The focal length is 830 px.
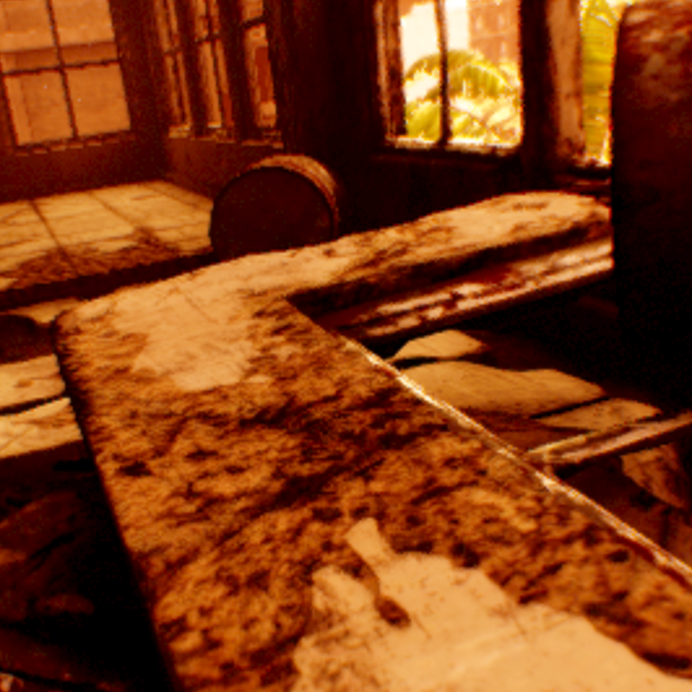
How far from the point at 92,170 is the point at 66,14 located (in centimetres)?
1388

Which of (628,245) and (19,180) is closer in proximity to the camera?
(628,245)

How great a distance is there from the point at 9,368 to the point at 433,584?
2739 mm

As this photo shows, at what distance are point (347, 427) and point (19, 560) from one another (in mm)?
605

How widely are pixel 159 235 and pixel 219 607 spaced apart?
15.6ft

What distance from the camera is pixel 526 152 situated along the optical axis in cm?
304

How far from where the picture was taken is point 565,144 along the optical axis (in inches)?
117

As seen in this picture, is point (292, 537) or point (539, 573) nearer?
point (539, 573)

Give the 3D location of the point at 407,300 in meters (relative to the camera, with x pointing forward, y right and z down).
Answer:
(1.74, 0.12, -0.09)

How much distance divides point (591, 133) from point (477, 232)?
966 centimetres

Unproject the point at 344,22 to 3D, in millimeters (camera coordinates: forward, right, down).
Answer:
(4175, -23, -1589)

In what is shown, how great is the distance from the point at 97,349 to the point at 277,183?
2.10 metres

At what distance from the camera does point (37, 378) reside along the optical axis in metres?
3.01

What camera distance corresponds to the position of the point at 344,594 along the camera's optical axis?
0.82 meters

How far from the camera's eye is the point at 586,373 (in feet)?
8.69

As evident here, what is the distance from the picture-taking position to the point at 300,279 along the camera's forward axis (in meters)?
1.77

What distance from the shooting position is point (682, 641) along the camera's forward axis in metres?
0.72

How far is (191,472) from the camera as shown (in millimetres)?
1076

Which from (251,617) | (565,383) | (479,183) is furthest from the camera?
(479,183)

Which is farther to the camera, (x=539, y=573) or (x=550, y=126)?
(x=550, y=126)

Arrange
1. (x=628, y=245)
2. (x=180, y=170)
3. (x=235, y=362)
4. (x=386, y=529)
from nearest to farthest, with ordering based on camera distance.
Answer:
(x=386, y=529) < (x=628, y=245) < (x=235, y=362) < (x=180, y=170)

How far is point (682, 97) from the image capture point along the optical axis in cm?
107

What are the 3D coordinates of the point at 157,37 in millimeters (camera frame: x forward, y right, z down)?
(8443, -1938, -3109)
